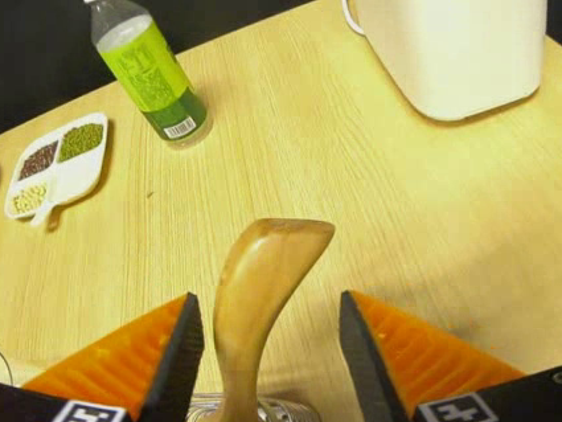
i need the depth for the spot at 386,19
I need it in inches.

It's roughly 11.8 inches from the lens.

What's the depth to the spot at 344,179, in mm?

Estimated at 333 millimeters.

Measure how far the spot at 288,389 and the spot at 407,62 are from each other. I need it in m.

approx 0.276 meters

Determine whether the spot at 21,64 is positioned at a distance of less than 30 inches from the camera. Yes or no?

Yes.

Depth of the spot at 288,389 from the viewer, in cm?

That's 24.6 centimeters.

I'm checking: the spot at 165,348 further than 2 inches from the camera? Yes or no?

Yes.

